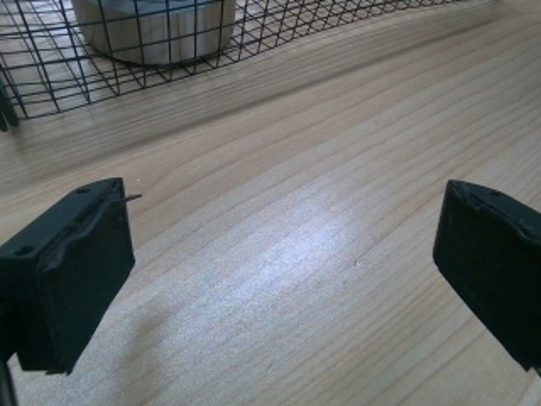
Estimate the camera's range to the spot at (492, 51). Answer in centimeters.
25.4 cm
Which sits further from the lens, the spot at (17, 222) or the spot at (291, 105)?
The spot at (291, 105)
What depth does the camera see the spot at (499, 171) at, in centimeters?
18.3 cm
